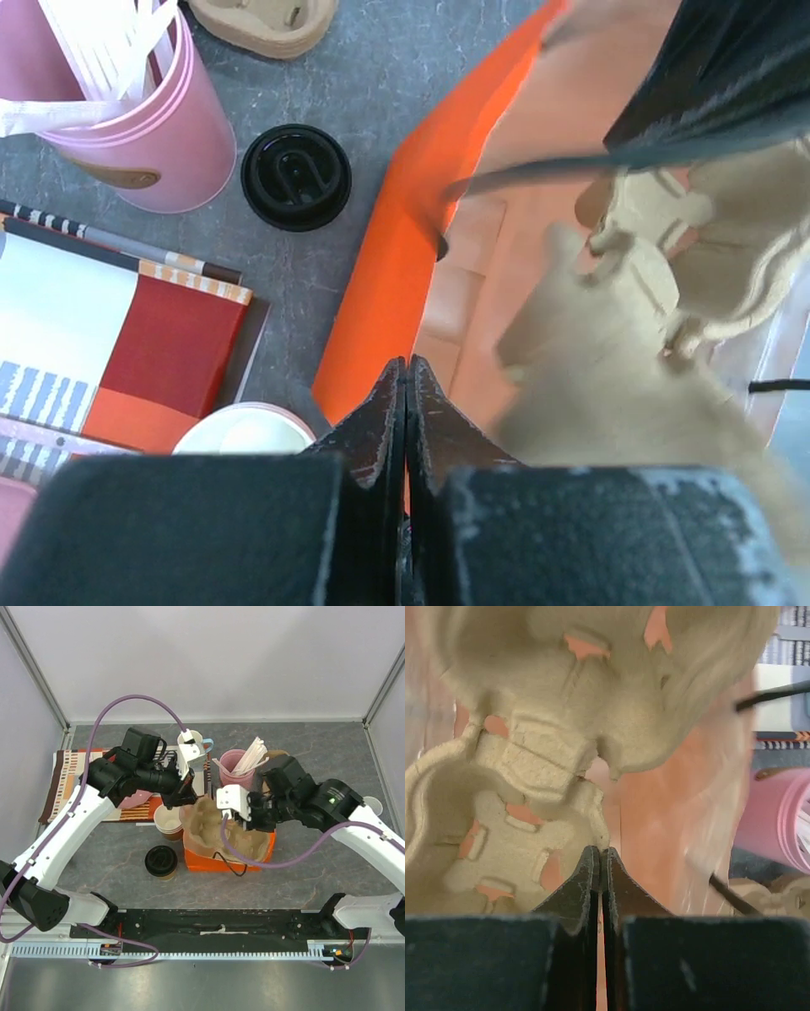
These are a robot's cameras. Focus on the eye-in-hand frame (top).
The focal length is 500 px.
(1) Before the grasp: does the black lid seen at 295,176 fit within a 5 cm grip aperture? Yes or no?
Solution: No
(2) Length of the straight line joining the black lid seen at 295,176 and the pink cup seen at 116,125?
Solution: 15.7 cm or so.
